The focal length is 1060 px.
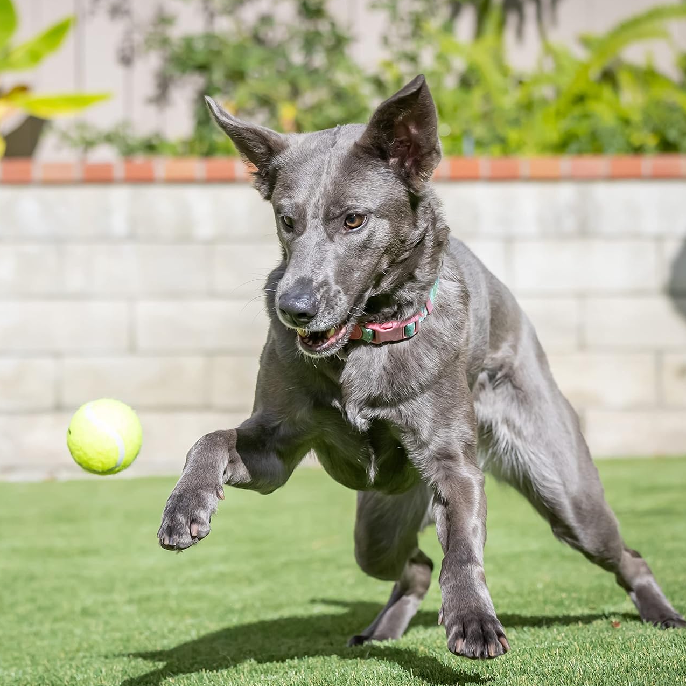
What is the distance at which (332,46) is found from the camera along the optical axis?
9.16m

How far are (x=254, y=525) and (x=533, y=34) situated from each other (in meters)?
5.91

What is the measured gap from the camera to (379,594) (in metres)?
4.56

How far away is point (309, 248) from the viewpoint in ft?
9.68

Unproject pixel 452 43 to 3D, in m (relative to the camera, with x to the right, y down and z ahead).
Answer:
(0.93, -2.54, 9.04)

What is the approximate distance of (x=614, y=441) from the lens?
26.5 ft

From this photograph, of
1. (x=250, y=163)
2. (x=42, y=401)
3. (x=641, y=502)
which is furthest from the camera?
(x=42, y=401)

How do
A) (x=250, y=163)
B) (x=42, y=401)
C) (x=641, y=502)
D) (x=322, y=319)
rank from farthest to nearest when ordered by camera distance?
(x=42, y=401)
(x=641, y=502)
(x=250, y=163)
(x=322, y=319)

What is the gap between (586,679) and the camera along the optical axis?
265cm

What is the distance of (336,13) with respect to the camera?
31.0 feet

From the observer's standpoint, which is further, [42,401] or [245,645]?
[42,401]

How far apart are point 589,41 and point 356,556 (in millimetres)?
7205

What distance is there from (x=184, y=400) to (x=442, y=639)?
190 inches

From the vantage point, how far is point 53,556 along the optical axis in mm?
5353

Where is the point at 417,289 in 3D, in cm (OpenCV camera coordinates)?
(22, -16, 311)

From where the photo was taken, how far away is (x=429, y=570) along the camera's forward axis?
391 centimetres

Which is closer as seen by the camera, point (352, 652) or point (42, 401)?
point (352, 652)

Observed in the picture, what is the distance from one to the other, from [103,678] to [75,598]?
143cm

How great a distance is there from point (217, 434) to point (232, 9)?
7.14 meters

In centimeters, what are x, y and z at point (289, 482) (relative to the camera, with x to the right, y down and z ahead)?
(-39, 101, 770)

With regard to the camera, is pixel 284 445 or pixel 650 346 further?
pixel 650 346

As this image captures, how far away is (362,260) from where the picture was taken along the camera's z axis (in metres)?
2.97

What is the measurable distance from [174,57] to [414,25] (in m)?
2.13
